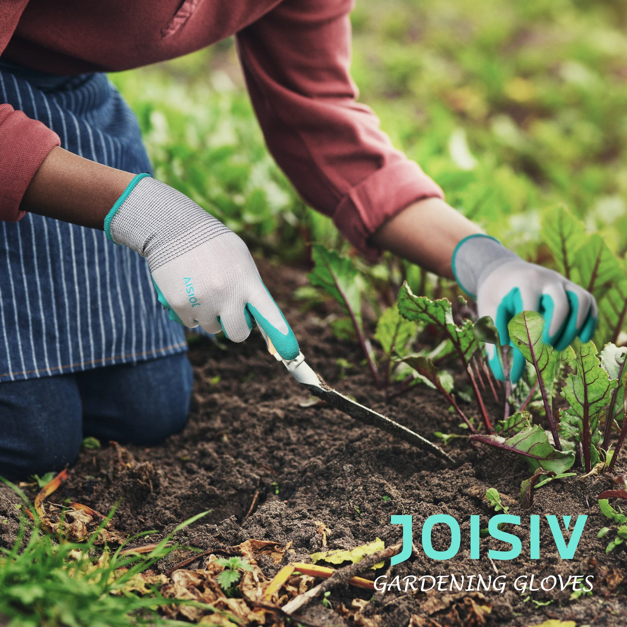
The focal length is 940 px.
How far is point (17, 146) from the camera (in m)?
0.943
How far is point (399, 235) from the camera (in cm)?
119.7
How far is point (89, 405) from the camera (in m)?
1.203
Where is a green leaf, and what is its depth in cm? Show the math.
Position in the image: (585, 398)
Edges: (586, 471), (587, 341)
Size in the image = sqrt((587 - 586)**2 + (471 - 341)**2) = 130 px
Actual size ~ 12.9 cm
Distance from the camera = focal length * actual size / size in the image = 940 * 12.9 / 130 = 93.3 cm
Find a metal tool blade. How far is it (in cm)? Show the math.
Position in the image: (350, 404)
Edges: (262, 333), (452, 461)
Size in the image = sqrt((452 - 262)**2 + (461 - 333)**2) = 229 px
Actual size ~ 24.2 cm
Distance from the camera = focal length * actual size / size in the image = 940 * 24.2 / 229 = 99.3 cm
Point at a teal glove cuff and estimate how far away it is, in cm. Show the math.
Position in the image: (119, 203)
Edges: (104, 234), (144, 171)
Size in the image = sqrt((144 - 104)**2 + (234 - 171)**2) = 75 px
Actual size ~ 7.6 cm
Distance from the camera = focal length * actual size / size in the image = 940 * 7.6 / 75 = 95.3 cm
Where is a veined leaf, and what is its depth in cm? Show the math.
Position in the image: (537, 356)
Edges: (523, 311), (560, 449)
Size in the image = sqrt((560 - 523)**2 + (449 - 311)**2) = 143 px
Actual size ~ 14.8 cm
Distance from the camera = focal length * actual size / size in the image = 940 * 14.8 / 143 = 97.3 cm
